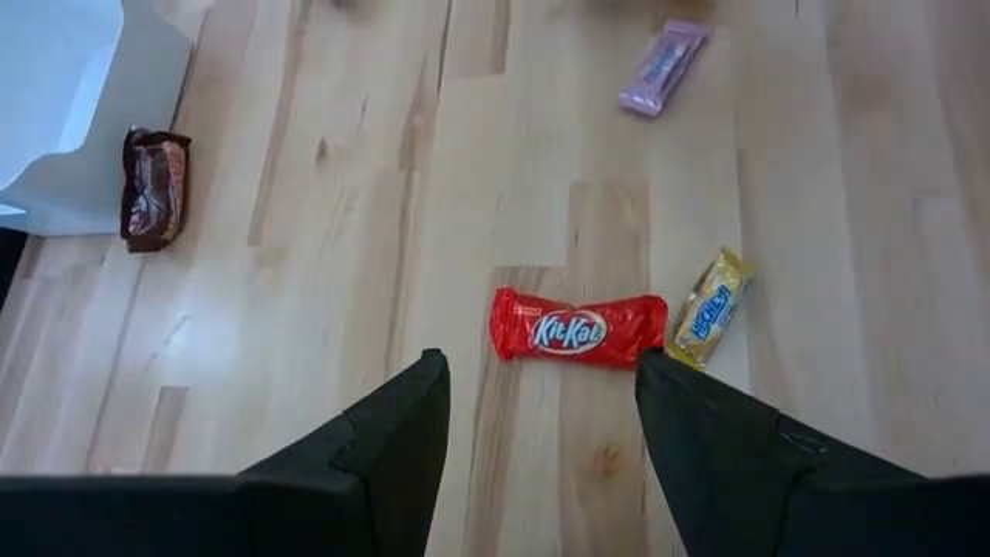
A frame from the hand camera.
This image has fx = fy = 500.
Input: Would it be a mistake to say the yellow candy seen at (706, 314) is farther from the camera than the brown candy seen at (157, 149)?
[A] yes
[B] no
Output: A
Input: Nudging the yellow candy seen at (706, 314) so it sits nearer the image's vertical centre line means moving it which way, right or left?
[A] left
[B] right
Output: A
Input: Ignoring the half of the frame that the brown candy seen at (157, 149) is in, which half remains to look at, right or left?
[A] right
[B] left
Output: A
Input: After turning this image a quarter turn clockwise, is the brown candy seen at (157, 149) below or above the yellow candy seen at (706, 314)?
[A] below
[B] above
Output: B
